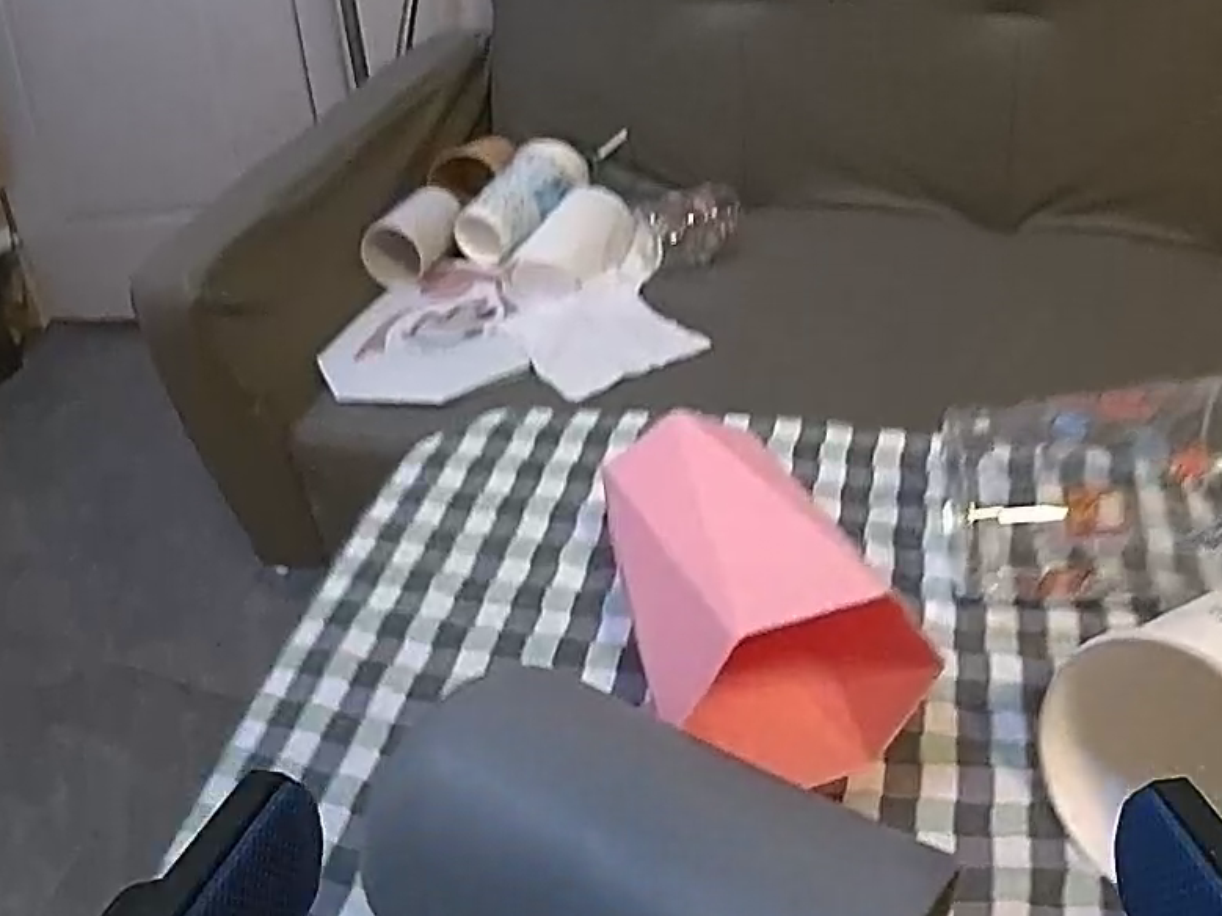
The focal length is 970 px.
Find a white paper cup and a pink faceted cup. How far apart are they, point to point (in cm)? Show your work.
White paper cup: pixel (1221, 694), depth ≈ 17.7 cm
Pink faceted cup: pixel (758, 607), depth ≈ 20.6 cm
Difference across the image ≈ 9.6 cm
Depth difference = 20.6 - 17.7 = 2.9 cm
Straight-line distance = sqrt(difference across the image^2 + depth difference^2) = sqrt(9.6^2 + 2.9^2) = 10.0 cm
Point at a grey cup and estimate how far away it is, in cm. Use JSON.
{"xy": [654, 904], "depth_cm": 14.6}
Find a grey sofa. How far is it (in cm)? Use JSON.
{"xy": [987, 94], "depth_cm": 92.8}
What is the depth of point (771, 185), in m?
1.023
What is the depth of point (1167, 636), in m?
0.186
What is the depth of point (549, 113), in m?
1.036
